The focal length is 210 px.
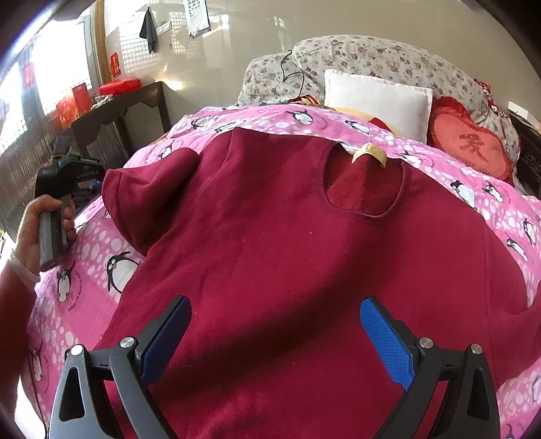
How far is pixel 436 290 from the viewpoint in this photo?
0.371 feet

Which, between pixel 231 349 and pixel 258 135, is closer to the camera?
pixel 231 349

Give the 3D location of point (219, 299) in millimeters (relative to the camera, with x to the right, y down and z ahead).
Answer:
(-38, 43, 142)

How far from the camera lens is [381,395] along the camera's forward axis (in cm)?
9.2

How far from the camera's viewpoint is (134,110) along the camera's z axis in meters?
1.38

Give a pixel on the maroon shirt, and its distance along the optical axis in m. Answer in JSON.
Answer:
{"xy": [287, 253], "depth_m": 0.153}

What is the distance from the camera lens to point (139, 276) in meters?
0.16

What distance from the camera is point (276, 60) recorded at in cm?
64.4

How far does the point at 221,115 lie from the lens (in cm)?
42.9

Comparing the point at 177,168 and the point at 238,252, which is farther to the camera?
the point at 177,168

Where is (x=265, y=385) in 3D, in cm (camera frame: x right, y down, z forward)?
(-0.5, 9.7, 11.5)

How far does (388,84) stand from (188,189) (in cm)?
74.8

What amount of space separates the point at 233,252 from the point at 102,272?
174 millimetres

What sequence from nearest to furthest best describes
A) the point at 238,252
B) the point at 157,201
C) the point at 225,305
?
the point at 225,305, the point at 238,252, the point at 157,201

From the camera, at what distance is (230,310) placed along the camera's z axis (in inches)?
5.38

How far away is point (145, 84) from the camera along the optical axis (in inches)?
46.00

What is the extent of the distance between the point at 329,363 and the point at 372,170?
0.560ft

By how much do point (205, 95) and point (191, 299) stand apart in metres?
1.48
